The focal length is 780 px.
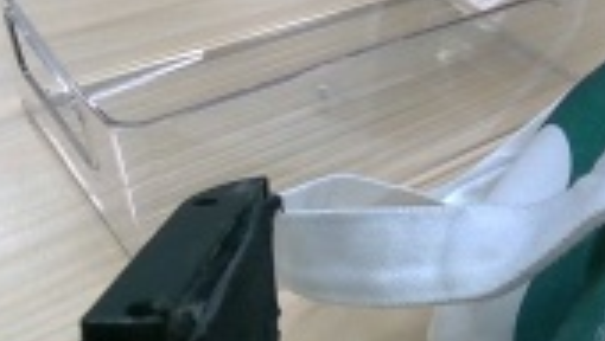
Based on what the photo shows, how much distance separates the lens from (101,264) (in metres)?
0.313

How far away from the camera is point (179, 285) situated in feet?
0.247

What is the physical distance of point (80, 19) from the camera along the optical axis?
455 millimetres

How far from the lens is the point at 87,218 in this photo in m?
0.334

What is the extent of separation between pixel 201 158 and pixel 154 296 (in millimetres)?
226

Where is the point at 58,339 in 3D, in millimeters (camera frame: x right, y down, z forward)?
(-83, 59, 285)

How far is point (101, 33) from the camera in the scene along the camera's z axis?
445 mm

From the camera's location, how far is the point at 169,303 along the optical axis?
7.3cm

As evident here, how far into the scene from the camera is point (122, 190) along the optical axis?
0.953 ft

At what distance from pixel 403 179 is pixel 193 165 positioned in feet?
0.329

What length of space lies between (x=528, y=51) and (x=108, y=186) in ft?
0.780

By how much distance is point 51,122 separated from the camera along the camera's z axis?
380 millimetres

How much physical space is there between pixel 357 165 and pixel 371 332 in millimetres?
95

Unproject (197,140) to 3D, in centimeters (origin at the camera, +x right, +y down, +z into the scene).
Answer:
(-3.6, -1.1, 28.6)

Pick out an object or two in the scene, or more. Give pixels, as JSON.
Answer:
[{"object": "white handle", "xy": [464, 243]}, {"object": "clear tray", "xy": [286, 15]}]
